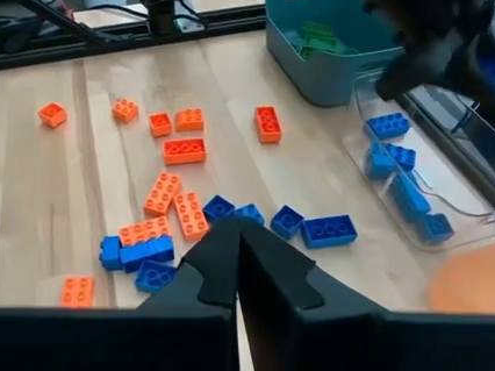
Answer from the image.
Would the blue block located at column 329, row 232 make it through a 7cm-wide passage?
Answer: Yep
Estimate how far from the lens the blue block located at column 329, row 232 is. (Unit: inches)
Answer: 19.0in, roughly.
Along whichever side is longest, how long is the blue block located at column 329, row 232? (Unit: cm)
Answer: around 6.8cm
